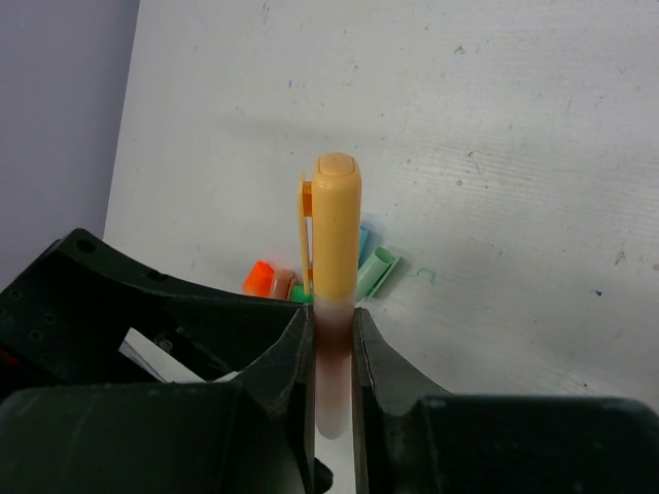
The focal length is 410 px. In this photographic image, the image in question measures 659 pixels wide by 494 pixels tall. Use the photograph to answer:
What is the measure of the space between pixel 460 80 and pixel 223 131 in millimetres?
258

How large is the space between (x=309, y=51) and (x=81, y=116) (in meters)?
0.428

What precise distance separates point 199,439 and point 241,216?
0.379m

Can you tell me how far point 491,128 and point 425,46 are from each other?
7.9cm

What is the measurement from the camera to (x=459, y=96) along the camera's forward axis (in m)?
0.258

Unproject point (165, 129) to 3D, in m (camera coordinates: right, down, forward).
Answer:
(-0.217, -0.156, 0.506)

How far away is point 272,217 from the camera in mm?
369

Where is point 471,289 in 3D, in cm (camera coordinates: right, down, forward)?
(8.2, 2.2, 24.9)

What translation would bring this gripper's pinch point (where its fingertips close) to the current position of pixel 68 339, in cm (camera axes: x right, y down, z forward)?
(-10.6, 1.6, 1.0)

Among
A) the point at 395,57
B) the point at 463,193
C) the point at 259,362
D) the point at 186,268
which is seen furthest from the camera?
the point at 186,268

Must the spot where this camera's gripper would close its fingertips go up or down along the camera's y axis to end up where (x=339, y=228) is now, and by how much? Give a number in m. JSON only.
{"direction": "up", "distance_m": 0.025}

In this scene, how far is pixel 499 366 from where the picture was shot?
0.774 feet

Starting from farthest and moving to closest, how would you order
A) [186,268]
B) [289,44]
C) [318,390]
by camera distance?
1. [186,268]
2. [289,44]
3. [318,390]

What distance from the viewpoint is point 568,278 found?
0.214m

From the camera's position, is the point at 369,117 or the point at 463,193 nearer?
the point at 463,193

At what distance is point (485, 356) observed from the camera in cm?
24.1

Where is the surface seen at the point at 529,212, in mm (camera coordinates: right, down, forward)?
(109, -23, 228)

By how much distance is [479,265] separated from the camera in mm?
246

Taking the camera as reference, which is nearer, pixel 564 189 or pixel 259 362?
pixel 259 362

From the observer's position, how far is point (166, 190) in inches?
19.60

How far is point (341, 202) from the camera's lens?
0.109 metres

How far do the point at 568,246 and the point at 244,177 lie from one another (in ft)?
0.954

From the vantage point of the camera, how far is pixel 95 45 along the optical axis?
57.6 cm

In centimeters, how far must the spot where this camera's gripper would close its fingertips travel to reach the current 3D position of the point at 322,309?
2.2

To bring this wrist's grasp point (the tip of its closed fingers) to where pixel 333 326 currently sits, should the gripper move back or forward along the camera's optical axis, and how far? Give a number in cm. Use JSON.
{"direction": "back", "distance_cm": 1.8}

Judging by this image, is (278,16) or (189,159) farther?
(189,159)

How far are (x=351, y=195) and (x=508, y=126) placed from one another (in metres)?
0.172
